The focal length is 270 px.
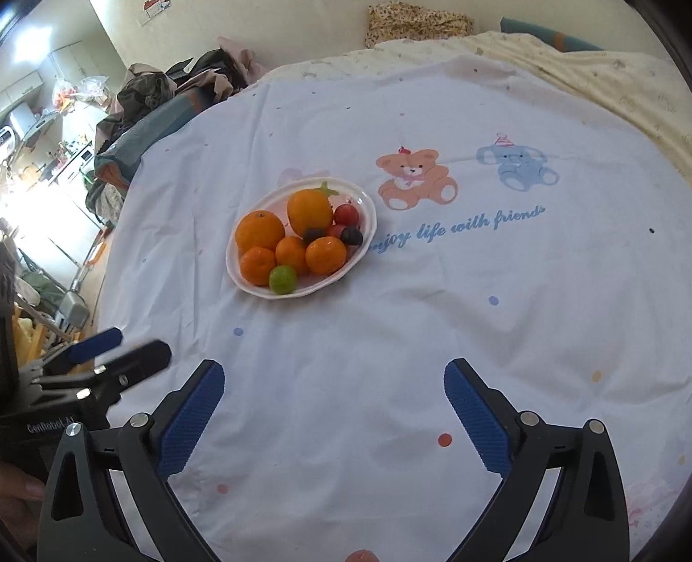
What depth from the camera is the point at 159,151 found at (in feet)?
1.485

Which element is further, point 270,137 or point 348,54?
point 348,54

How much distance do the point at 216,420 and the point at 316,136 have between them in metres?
0.487

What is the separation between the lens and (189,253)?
0.369m

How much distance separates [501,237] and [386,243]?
13.3 centimetres

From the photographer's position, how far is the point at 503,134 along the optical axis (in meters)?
0.363

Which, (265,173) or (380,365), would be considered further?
(265,173)

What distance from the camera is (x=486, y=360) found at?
0.209 m

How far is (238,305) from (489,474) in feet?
1.014

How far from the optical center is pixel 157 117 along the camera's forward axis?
0.483 m

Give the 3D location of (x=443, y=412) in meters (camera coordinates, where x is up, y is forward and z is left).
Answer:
(-0.105, 0.193, -0.079)

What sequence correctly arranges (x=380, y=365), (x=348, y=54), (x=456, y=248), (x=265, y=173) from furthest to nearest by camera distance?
(x=348, y=54) → (x=265, y=173) → (x=456, y=248) → (x=380, y=365)

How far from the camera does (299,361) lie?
0.840ft

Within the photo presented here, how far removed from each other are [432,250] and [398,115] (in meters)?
0.337

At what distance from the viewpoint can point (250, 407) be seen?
23.4 cm

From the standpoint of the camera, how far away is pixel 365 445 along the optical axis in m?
0.194

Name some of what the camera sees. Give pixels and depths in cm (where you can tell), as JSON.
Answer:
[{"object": "bed", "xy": [389, 367], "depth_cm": 22.9}, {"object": "cream floral blanket", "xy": [612, 73]}, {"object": "white sheet", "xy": [500, 323], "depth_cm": 22.0}]

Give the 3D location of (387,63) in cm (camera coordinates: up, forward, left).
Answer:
(74.3, 71.2, -15.0)
